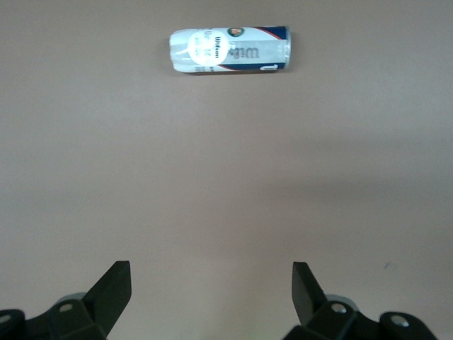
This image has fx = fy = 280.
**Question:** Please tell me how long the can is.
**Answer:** Roughly 0.210 metres

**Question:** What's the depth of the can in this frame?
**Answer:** Roughly 0.474 metres

